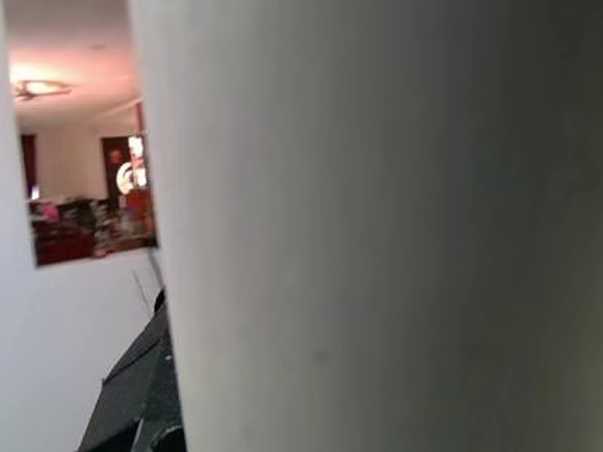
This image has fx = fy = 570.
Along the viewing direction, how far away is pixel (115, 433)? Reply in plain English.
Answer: The range from the camera to pixel (115, 433) is 6.7 cm.
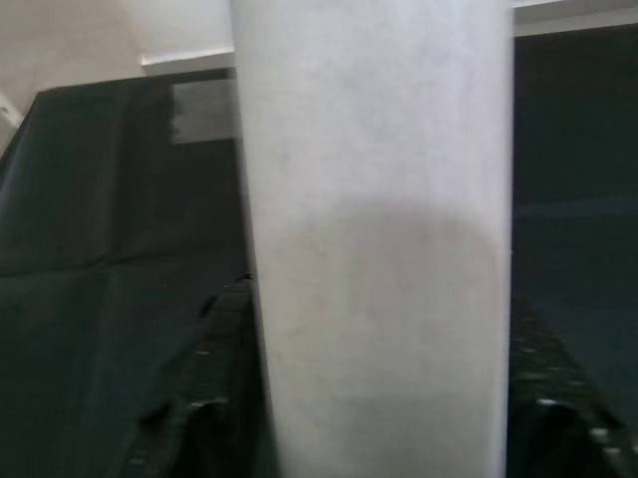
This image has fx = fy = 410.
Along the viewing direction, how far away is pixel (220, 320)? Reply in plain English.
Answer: The range from the camera to pixel (220, 320) is 7.2 cm.
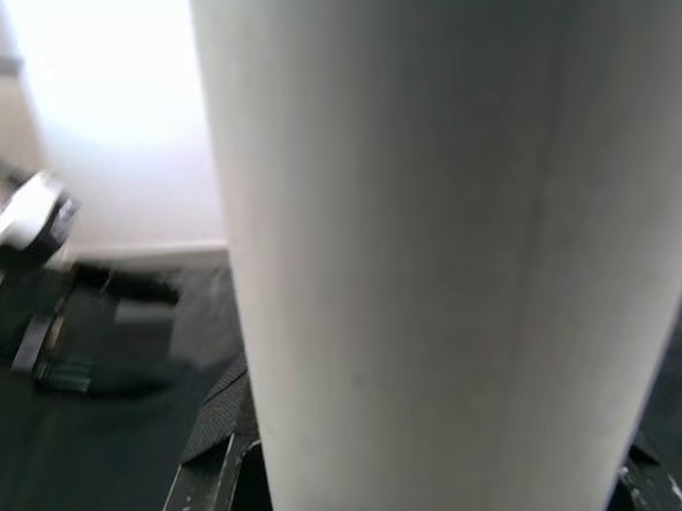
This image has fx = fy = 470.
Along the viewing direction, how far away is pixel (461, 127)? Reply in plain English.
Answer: The range from the camera to pixel (461, 127) is 4.1 cm.
